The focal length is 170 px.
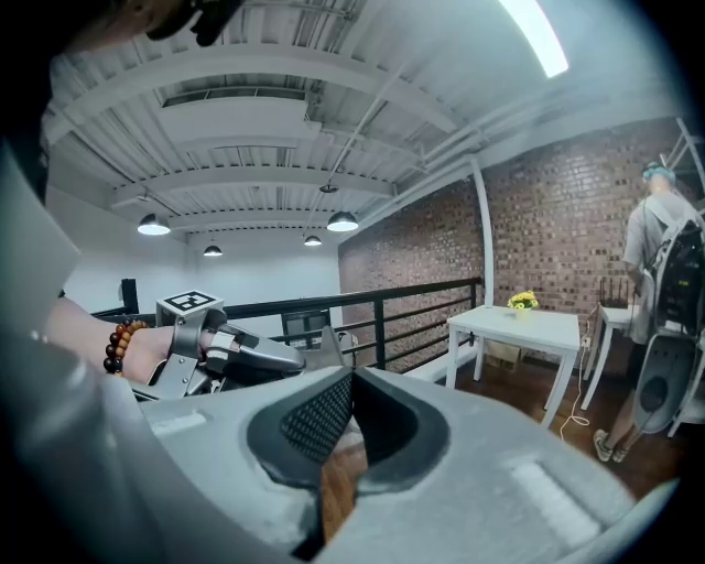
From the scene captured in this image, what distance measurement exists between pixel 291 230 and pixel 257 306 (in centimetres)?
542.8

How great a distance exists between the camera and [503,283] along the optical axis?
1554mm

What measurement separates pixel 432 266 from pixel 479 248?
0.838 metres

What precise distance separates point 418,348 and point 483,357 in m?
0.633

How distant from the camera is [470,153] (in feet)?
5.002

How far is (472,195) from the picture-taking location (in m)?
1.758

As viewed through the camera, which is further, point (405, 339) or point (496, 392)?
point (405, 339)

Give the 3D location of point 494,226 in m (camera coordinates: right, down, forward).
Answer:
(1.647, -0.711, 1.579)

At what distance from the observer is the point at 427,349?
2788 mm

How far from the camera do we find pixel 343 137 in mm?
1762

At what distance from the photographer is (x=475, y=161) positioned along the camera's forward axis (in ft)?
4.845

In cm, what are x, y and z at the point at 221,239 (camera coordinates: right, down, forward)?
(-437.1, -155.3, 459.0)

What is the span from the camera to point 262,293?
5284 millimetres

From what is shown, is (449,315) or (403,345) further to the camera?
(403,345)

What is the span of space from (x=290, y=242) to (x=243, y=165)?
144.47 inches

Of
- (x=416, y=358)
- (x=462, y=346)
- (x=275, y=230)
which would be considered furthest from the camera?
(x=275, y=230)

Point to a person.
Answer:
[660, 248]

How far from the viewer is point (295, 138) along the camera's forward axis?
1.423m
